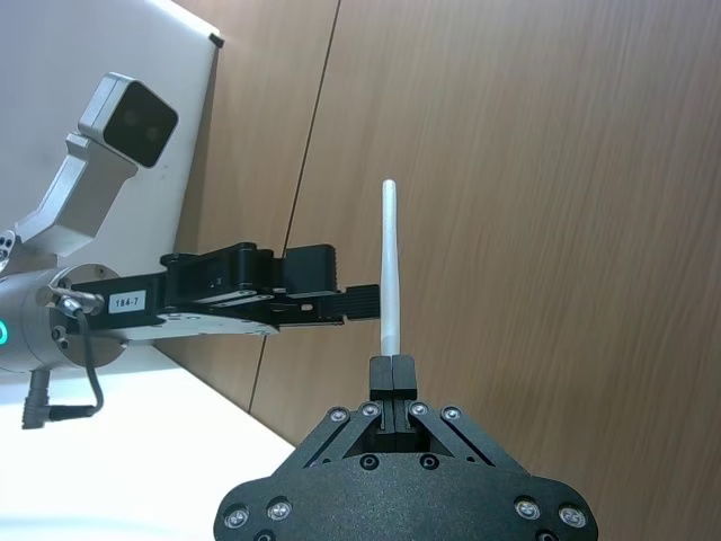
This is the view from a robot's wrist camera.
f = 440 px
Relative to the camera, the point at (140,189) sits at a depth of 890 millimetres.
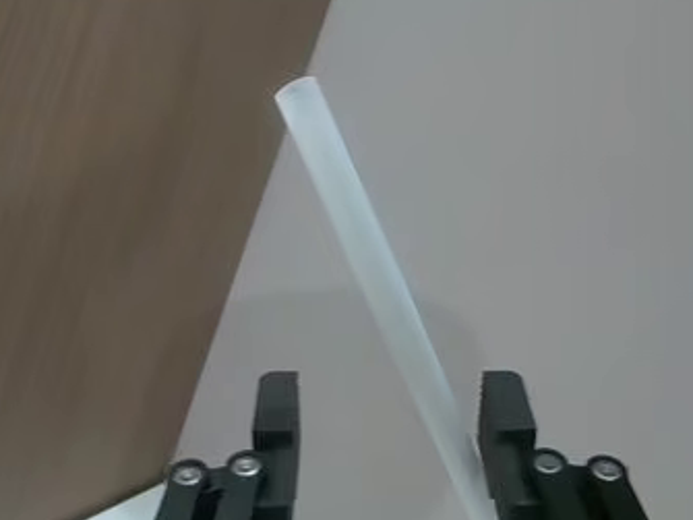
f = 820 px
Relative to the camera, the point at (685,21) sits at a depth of 665 millimetres.
